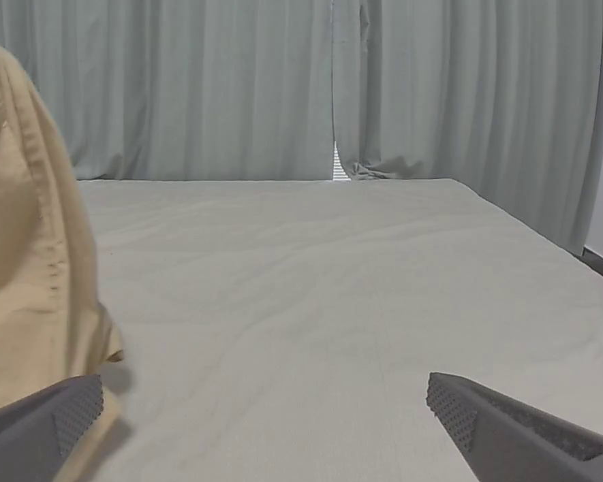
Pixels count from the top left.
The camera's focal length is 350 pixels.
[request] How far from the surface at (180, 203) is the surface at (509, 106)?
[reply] About 138.8 cm.
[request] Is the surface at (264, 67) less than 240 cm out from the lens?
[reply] Yes.
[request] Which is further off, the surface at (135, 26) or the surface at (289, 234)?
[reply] The surface at (135, 26).
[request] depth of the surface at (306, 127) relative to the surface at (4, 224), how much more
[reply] About 115.4 cm.
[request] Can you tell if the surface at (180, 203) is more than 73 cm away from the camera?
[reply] Yes.
